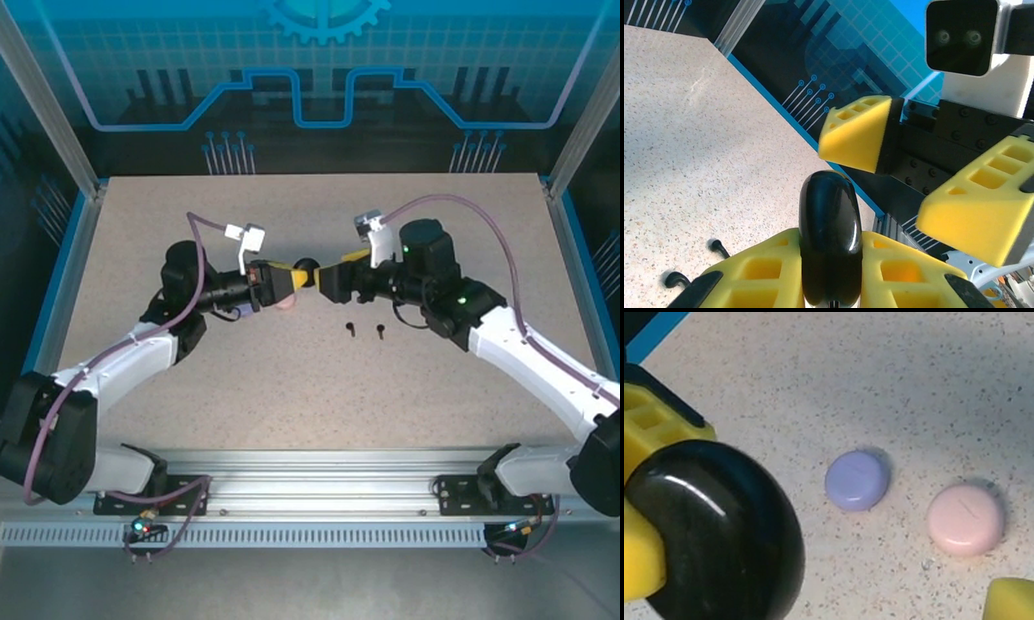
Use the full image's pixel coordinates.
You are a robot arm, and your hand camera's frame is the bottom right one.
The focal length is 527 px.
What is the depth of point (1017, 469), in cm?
36.5
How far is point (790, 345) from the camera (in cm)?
55.5
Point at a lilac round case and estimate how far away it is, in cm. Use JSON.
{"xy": [859, 480], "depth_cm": 39.7}
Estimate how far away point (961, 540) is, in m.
0.336
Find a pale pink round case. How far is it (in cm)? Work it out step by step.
Location: (966, 518)
Opposite edges: (927, 517), (1006, 517)
Size in the image = 1006 - 927 = 79 px
Physical size ≈ 5.0 cm
Depth = focal length * physical size / size in the image = 527 * 5.0 / 79 = 33.4 cm
